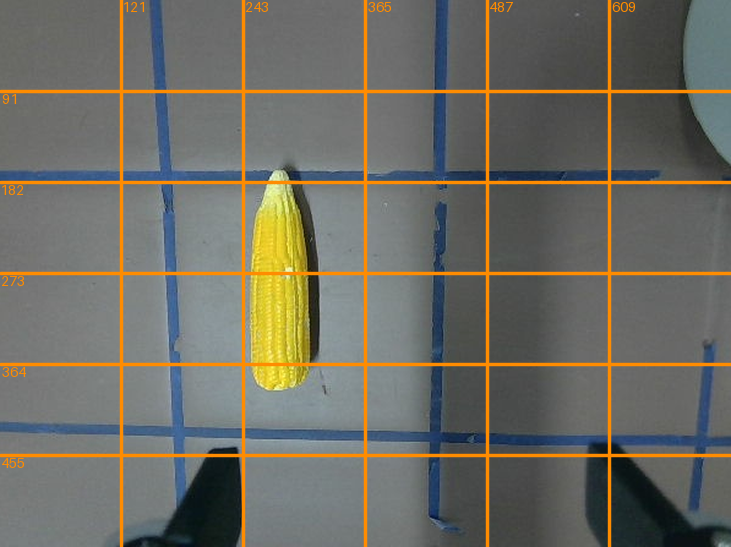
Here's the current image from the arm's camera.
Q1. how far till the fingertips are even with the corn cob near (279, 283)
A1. 0.313 m

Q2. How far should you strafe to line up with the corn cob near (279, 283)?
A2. 0.083 m to the left

